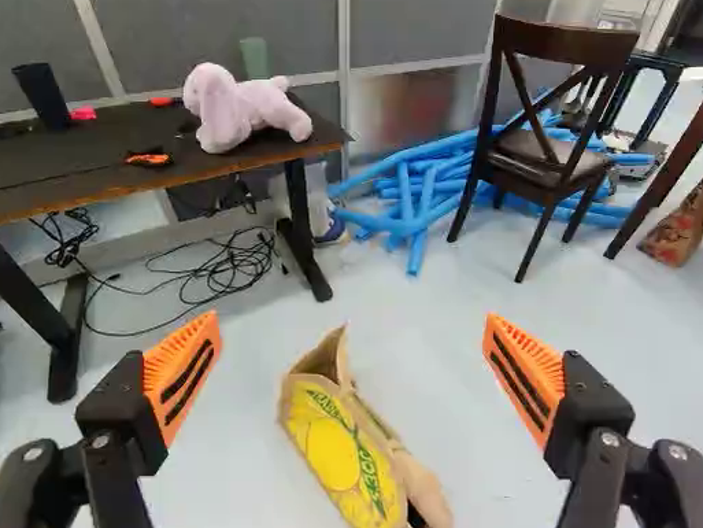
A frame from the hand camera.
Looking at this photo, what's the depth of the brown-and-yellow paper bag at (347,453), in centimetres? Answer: about 75.7cm
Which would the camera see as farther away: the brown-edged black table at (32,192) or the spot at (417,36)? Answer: the spot at (417,36)
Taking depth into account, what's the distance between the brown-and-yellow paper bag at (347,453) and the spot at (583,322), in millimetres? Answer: about 1013mm
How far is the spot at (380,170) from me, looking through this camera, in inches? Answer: about 68.4in
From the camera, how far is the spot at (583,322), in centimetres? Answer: about 122.2cm
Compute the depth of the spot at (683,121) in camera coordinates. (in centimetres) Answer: about 260.4cm
